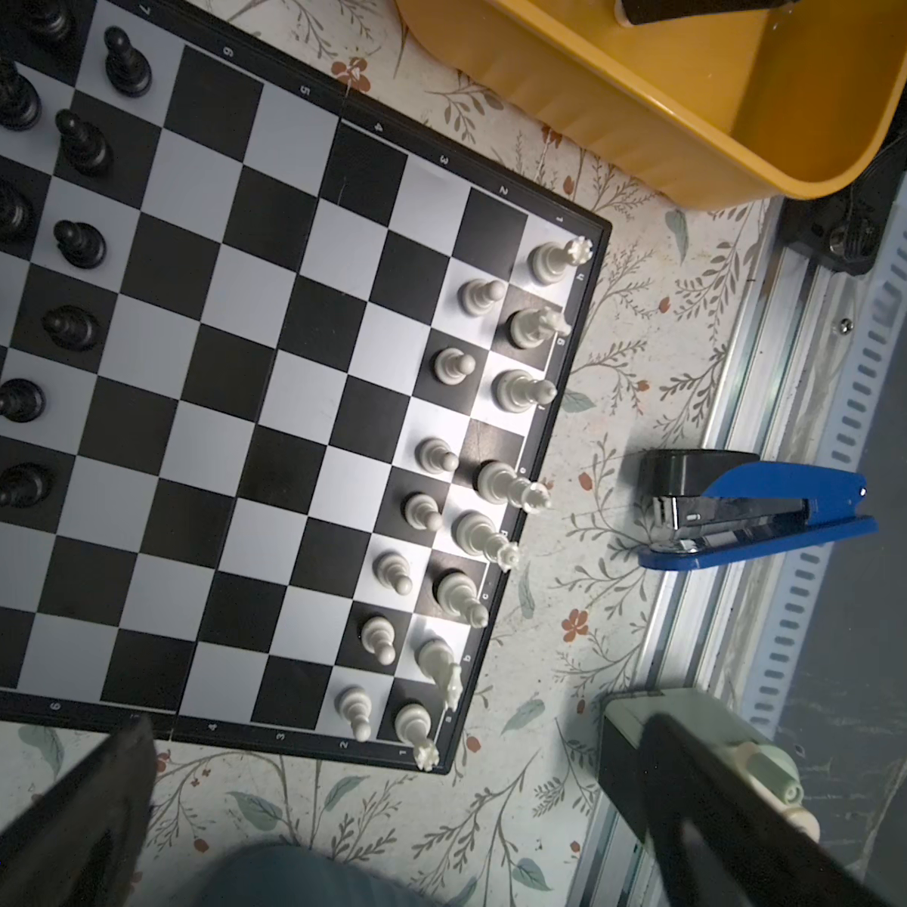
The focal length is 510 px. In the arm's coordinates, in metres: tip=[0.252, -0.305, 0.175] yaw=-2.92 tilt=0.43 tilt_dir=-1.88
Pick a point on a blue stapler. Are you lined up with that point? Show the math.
Blue stapler: pixel (740, 508)
Spot straight below the gripper: (317, 540)
Offset right in the image ~ 0.239 m
Offset up in the image ~ 0.004 m
Image right, in the arm's axes = (cos(yaw), sin(yaw)) = (cos(-2.92), sin(-2.92)) = (-0.976, -0.220)
Image up, in the arm's axes = (-sin(yaw), cos(yaw)) = (0.220, -0.976)
Move = offset right * image right + offset up * image up = 0.239 * (-0.976, -0.220) + 0.004 * (0.220, -0.976) = (-0.232, -0.056) m
New position = tip + move = (0.252, -0.305) + (-0.232, -0.056) = (0.020, -0.361) m
Distance to move = sqrt((-0.232)**2 + (-0.056)**2) = 0.239 m
Lined up (within 0.02 m)? 0.239 >= 0.02, so no
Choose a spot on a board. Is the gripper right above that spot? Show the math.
Board: pixel (176, 593)
Spot straight below the gripper: (317, 540)
Offset right in the image ~ -0.062 m
Offset up in the image ~ -0.018 m
Image right, in the arm's axes = (cos(yaw), sin(yaw)) = (cos(-2.92), sin(-2.92)) = (-0.976, -0.220)
Image up, in the arm's axes = (-sin(yaw), cos(yaw)) = (0.220, -0.976)
Move = offset right * image right + offset up * image up = -0.062 * (-0.976, -0.220) + (-0.018) * (0.220, -0.976) = (0.057, 0.031) m
New position = tip + move = (0.252, -0.305) + (0.057, 0.031) = (0.309, -0.274) m
Distance to move = sqrt(0.057**2 + 0.031**2) = 0.065 m
Lined up (within 0.02 m)? 0.065 >= 0.02, so no
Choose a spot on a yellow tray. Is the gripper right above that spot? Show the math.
Yellow tray: pixel (735, 108)
Spot straight below the gripper: (317, 540)
Offset right in the image ~ 0.237 m
Offset up in the image ~ 0.213 m
Image right, in the arm's axes = (cos(yaw), sin(yaw)) = (cos(-2.92), sin(-2.92)) = (-0.976, -0.220)
Image up, in the arm's axes = (-sin(yaw), cos(yaw)) = (0.220, -0.976)
Move = offset right * image right + offset up * image up = 0.237 * (-0.976, -0.220) + 0.213 * (0.220, -0.976) = (-0.184, -0.260) m
New position = tip + move = (0.252, -0.305) + (-0.184, -0.260) = (0.068, -0.565) m
Distance to move = sqrt((-0.184)**2 + (-0.260)**2) = 0.319 m
Lined up (within 0.02 m)? 0.319 >= 0.02, so no
